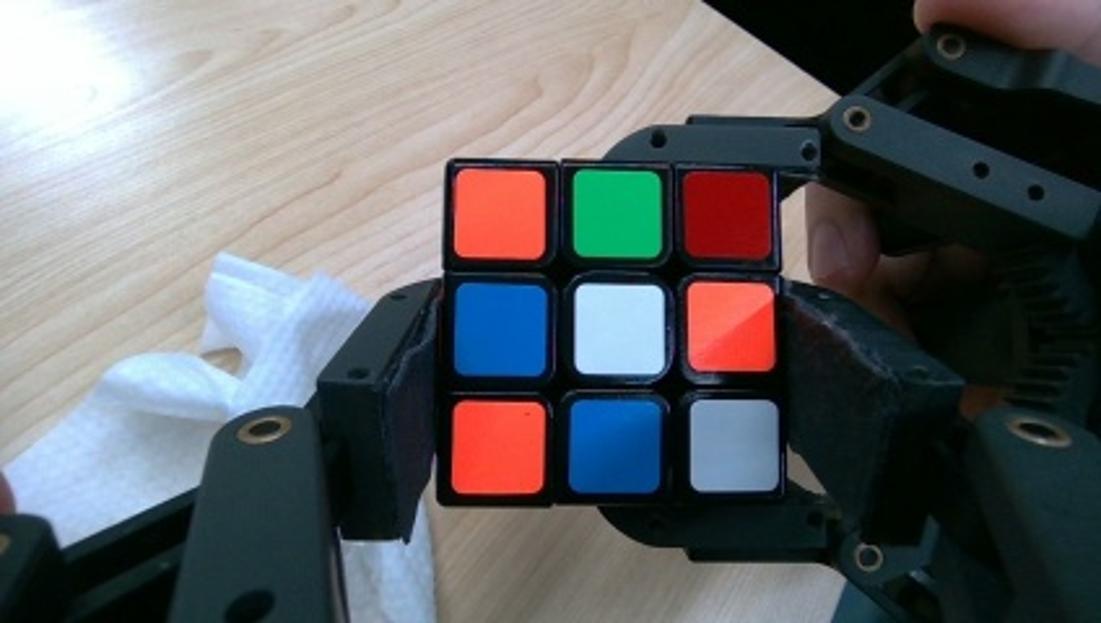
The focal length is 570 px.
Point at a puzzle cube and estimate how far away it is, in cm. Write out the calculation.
Pixel: (616, 333)
Opposite edges: (611, 162), (611, 502)
Apparent span = 502 - 162 = 340 px
True span ≈ 5.5 cm
Depth = focal length × true span / apparent span = 570 × 5.5 / 340 = 9.2 cm
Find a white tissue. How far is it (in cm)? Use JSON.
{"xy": [245, 356], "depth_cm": 19.0}
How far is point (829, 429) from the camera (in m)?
0.079
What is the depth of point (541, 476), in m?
0.089
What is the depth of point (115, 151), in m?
0.219
